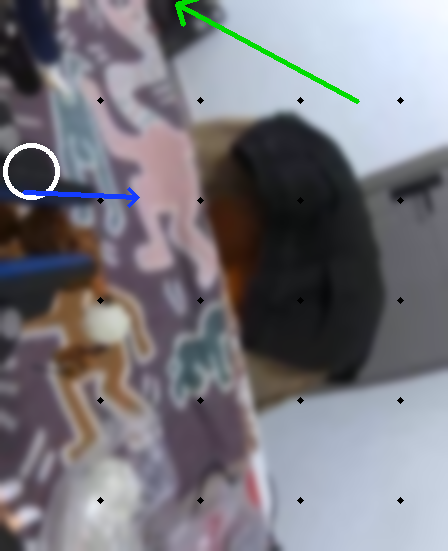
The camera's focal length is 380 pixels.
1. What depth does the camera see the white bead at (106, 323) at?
The white bead at (106, 323) has a depth from the camera of 13.4 centimeters.
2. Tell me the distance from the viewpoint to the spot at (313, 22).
As far as I can tell, the spot at (313, 22) is 147.0 centimeters from the camera.
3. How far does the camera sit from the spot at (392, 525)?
The spot at (392, 525) has a depth from the camera of 67.9 centimeters.
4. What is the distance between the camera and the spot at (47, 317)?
As far as I can tell, the spot at (47, 317) is 28.3 centimeters from the camera.
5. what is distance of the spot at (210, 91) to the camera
The distance from the camera to the spot at (210, 91) is 180.2 centimeters.
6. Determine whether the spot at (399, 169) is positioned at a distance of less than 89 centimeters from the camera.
no
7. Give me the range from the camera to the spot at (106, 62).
Along the camera's viewing axis, the spot at (106, 62) is 41.6 centimeters out.
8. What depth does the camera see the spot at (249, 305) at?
The distance from the camera to the spot at (249, 305) comes out to 62.6 centimeters.
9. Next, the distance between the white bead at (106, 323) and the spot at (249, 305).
In the real scene, the white bead at (106, 323) and the spot at (249, 305) are separated by 50.0 centimeters, point to point.
